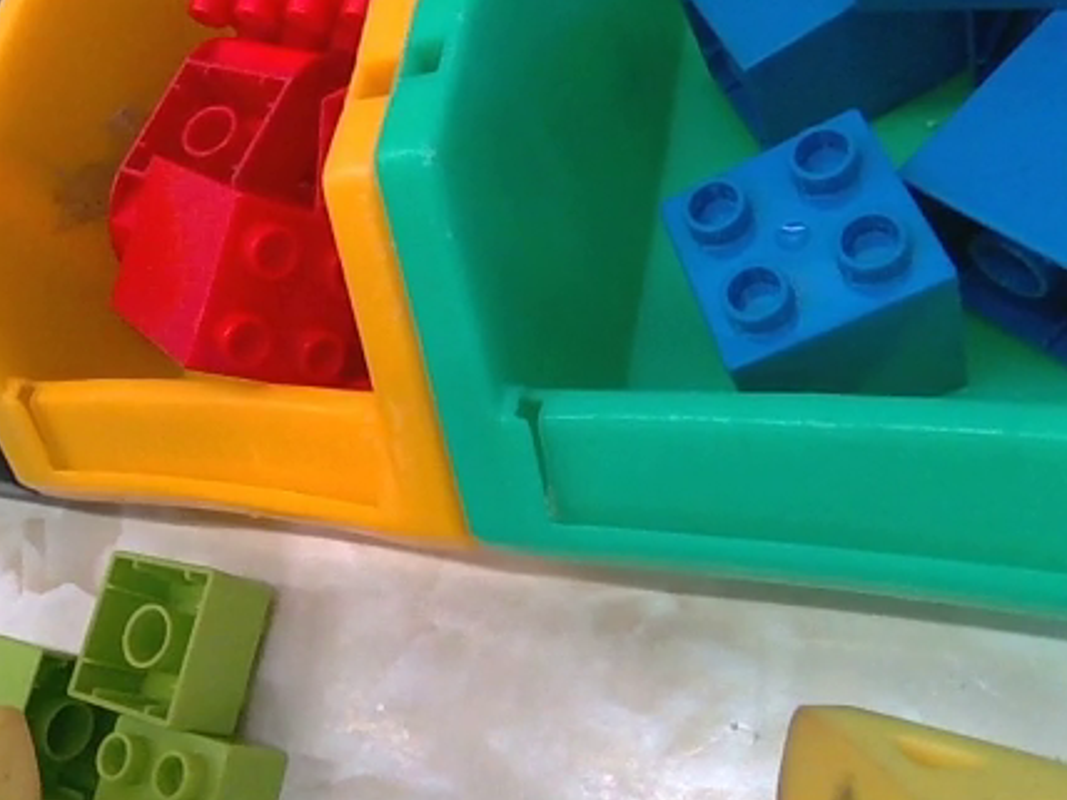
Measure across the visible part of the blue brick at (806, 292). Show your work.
Actual span ≈ 3.1 cm
Edge pixels: (713, 335), (933, 235)
Span in the image = sqrt((933 - 713)^2 + (335 - 235)^2) = 242 px
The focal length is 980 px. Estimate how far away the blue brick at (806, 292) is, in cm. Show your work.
Depth = focal length * actual span / span in the image = 980 * 3.1 / 242 = 12.6 cm
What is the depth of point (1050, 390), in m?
0.15
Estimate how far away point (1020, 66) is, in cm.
13.8
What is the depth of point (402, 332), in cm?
14.6
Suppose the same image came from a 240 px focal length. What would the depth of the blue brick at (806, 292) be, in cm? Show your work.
Depth = focal length * actual span / span in the image = 240 * 3.1 / 242 = 3.1 cm
